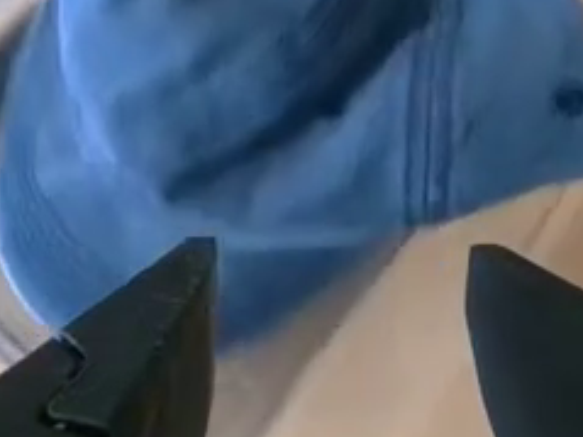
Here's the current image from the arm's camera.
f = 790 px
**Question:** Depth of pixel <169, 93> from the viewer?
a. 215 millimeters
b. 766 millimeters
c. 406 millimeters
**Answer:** a.

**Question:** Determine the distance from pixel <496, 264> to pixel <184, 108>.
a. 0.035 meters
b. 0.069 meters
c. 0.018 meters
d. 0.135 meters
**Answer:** d.

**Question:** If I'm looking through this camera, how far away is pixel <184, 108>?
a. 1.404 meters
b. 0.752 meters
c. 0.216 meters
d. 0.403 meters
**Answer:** c.

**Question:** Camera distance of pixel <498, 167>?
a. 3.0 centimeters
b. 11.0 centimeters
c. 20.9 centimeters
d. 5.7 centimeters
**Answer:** c.

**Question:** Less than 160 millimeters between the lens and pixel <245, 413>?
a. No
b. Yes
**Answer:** a.

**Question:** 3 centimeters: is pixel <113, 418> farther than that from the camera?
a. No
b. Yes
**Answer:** b.

